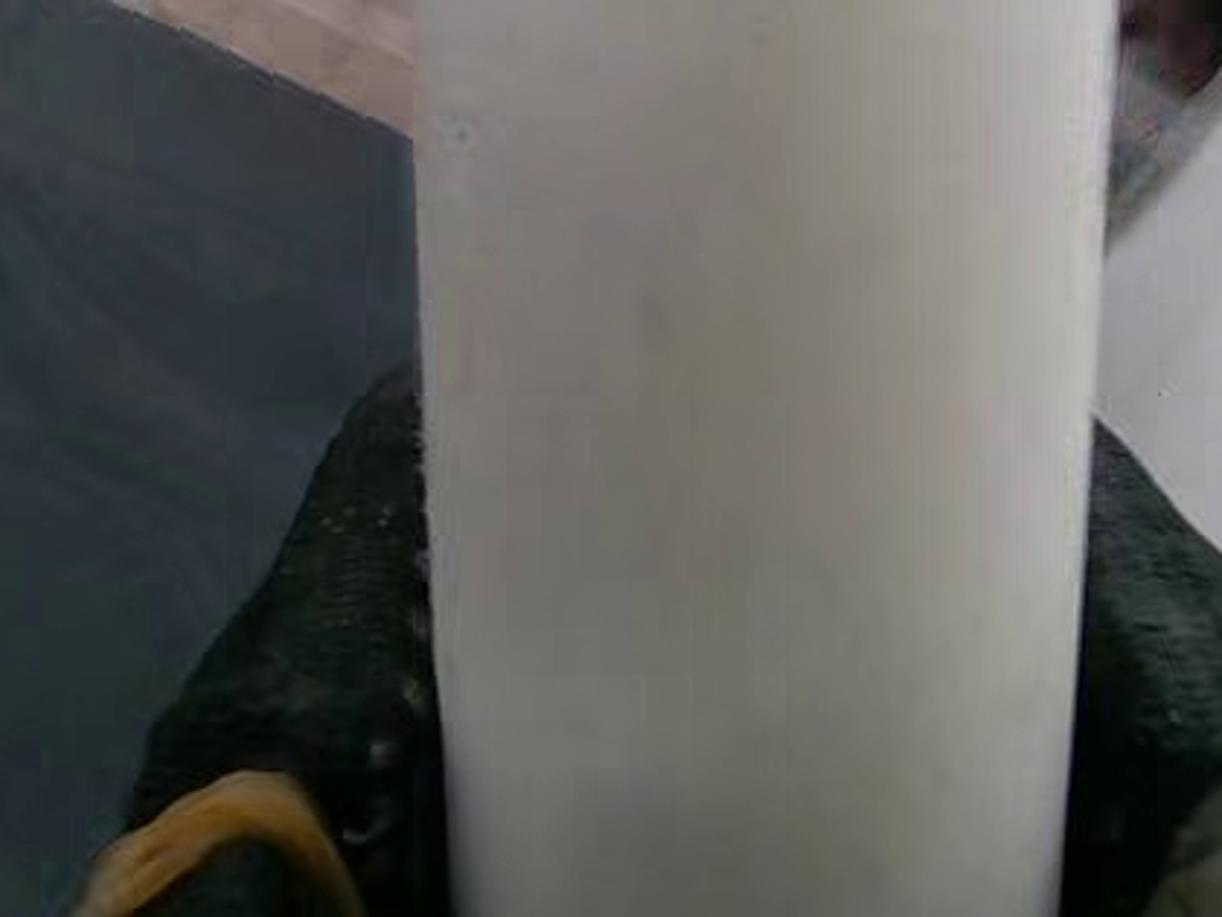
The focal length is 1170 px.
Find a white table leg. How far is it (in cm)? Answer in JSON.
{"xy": [760, 234], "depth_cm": 5.2}
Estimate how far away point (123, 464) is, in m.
0.336
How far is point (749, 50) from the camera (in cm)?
5.3
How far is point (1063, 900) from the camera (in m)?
0.062
